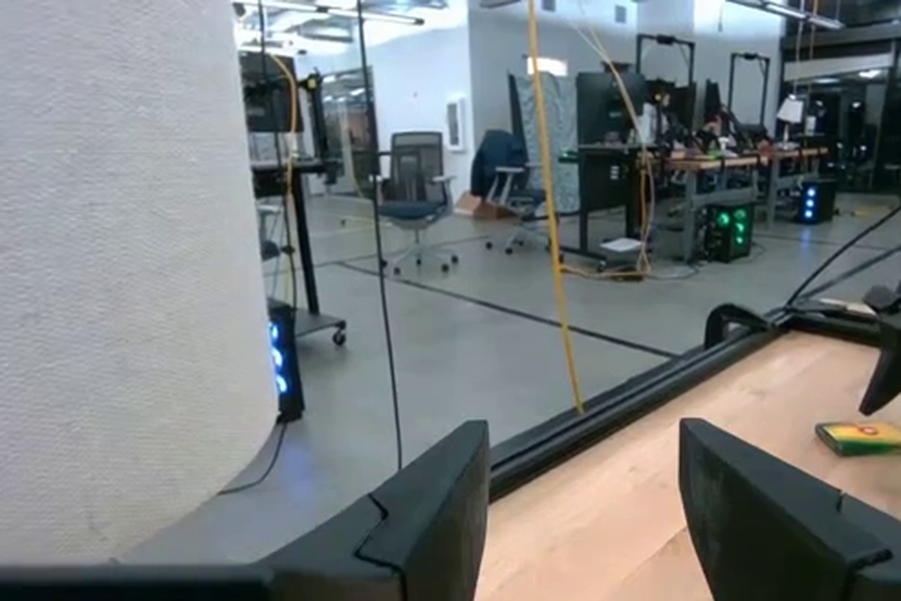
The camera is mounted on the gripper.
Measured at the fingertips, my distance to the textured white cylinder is 106 mm.
